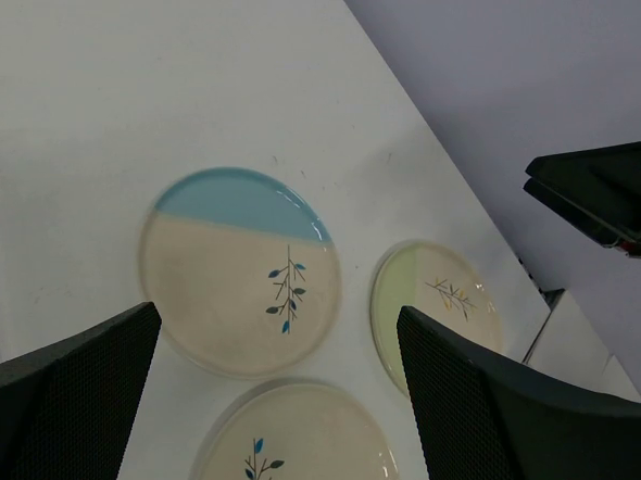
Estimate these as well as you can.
the plate at pixel (x=239, y=263) approach depth from the fingertips: 7.0 inches
fingertips to the twig drawing at pixel (x=289, y=290): 10.9 inches
end effector lateral offset to the plate at pixel (x=239, y=263): left: 1.8 inches
